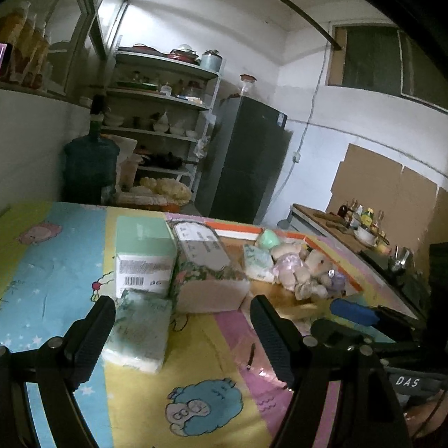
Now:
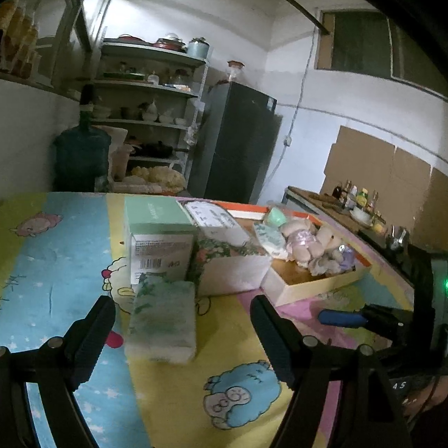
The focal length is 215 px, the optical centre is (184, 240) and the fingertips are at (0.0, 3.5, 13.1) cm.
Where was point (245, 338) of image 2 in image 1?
[215, 356]
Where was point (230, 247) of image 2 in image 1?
[208, 271]
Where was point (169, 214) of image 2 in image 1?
[154, 236]
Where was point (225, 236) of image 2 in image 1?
[205, 260]
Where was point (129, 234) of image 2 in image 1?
[116, 253]
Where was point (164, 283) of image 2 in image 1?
[143, 299]
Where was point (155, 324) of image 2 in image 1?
[129, 336]
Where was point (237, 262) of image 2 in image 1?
[214, 286]
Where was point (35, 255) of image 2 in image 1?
[35, 263]
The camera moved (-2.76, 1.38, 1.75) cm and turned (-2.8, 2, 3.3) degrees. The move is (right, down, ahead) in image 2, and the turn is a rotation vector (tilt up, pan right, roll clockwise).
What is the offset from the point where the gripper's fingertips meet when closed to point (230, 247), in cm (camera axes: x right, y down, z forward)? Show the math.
Same point in image 1: (208, 271)
Lens distortion: small
Corrected for the turn = (208, 271) rotated by (2.8, -2, -3.3) degrees = (202, 259)
Parallax in x = 202 - 230 = -28 px
Pixels from centre = 202 - 184 = 18 px
Depth = (focal length * move right - pixels from centre * move ahead) / parallax = (215 * (-2.76) - 18 * 1.75) / (-28) = (-593.4 - 31.5) / (-28) = -624.9 / (-28) = 22.3 cm
Right of the camera = (x - centre x) * depth / focal length = (230 - 184) * 22.3 / 215 = 4.8 cm
Down from the camera = (y - centre y) * depth / focal length = (247 - 240) * 22.3 / 215 = 0.7 cm
From the fingertips = (right, down, depth) - fingertips = (4.8, 0.7, 22.3) - (0.0, 3.5, 13.1) = (4.8, -2.8, 9.2) cm
Would the fingertips close on that exact spot? no
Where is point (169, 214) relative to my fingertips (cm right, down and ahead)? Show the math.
Same point in image 1: (154, 236)
Lens distortion: small
Corrected for the turn = (154, 236) rotated by (2.8, -2, -3.3) degrees = (146, 227)
Parallax in x = 146 - 169 = -23 px
Pixels from centre = 146 - 184 = -38 px
Depth = (focal length * move right - pixels from centre * move ahead) / parallax = (215 * (-2.76) - (-38) * 1.75) / (-23) = (-593.4 - (-66.5)) / (-23) = -526.9 / (-23) = 22.9 cm
Right of the camera = (x - centre x) * depth / focal length = (169 - 184) * 22.9 / 215 = -1.6 cm
Down from the camera = (y - centre y) * depth / focal length = (214 - 240) * 22.9 / 215 = -2.8 cm
From the fingertips = (right, down, depth) - fingertips = (-1.6, -2.8, 22.9) - (0.0, 3.5, 13.1) = (-1.6, -6.3, 9.8) cm
Would the fingertips close on that exact spot? no
